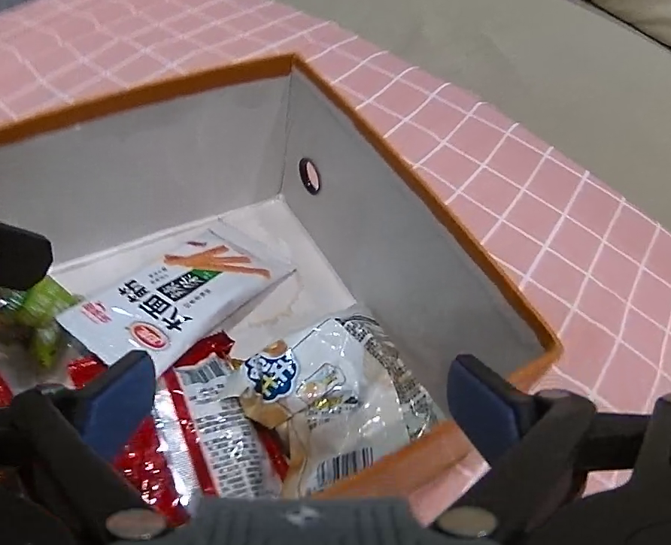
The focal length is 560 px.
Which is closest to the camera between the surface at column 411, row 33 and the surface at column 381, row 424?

The surface at column 381, row 424.

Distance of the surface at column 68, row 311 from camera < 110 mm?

No.

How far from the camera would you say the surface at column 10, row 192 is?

255 mm.

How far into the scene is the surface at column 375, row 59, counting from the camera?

511 mm.

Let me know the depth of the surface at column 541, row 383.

320 mm.

